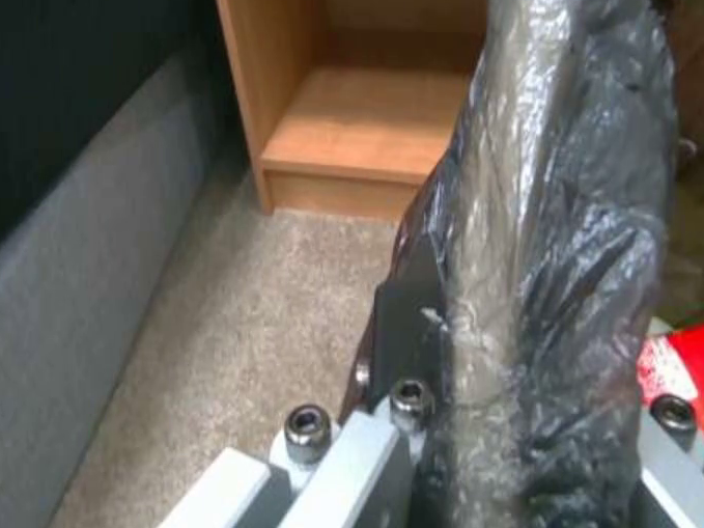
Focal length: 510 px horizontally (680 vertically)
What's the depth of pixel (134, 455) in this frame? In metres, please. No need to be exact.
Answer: Depth: 0.51 metres.
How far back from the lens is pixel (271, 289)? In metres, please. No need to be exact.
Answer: Roughly 0.62 metres from the viewpoint.
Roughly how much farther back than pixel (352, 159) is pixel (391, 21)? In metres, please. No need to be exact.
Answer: Looks like 0.17 metres.
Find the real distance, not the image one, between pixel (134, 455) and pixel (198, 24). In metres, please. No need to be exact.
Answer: Around 0.37 metres.
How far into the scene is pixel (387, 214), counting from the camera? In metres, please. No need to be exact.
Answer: Somewhere near 0.66 metres.
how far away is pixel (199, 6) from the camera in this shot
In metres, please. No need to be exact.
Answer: Maybe 0.60 metres.
